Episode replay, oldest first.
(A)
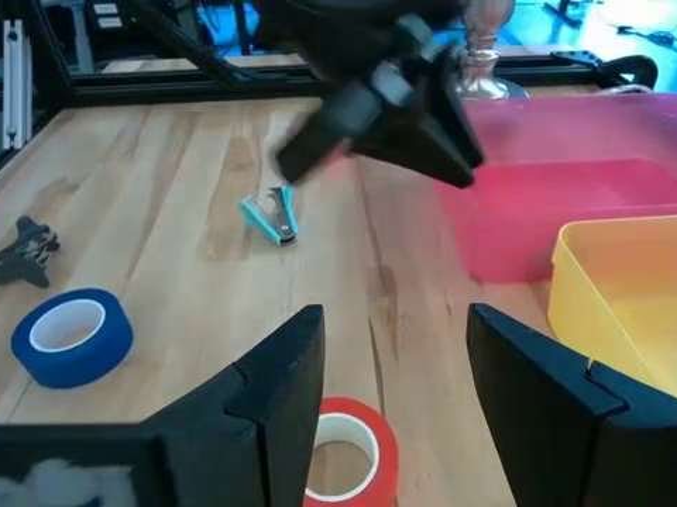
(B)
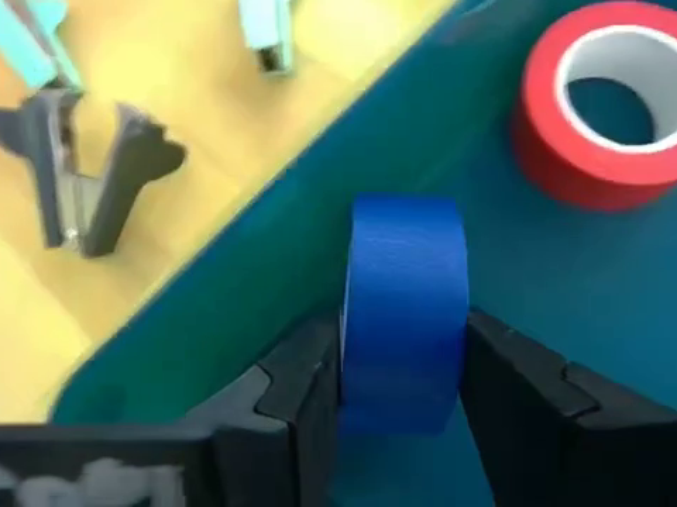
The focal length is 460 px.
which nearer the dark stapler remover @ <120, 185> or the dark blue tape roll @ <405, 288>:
The dark blue tape roll
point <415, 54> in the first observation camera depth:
24.6 centimetres
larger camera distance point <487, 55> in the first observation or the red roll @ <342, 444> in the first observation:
Point <487, 55> in the first observation
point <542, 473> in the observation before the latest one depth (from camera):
7.5 centimetres
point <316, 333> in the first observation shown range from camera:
9.1 centimetres
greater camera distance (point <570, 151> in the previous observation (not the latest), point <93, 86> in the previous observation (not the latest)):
Point <93, 86> in the previous observation (not the latest)
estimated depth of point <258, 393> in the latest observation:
6.6 centimetres
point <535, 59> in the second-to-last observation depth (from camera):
64.4 centimetres
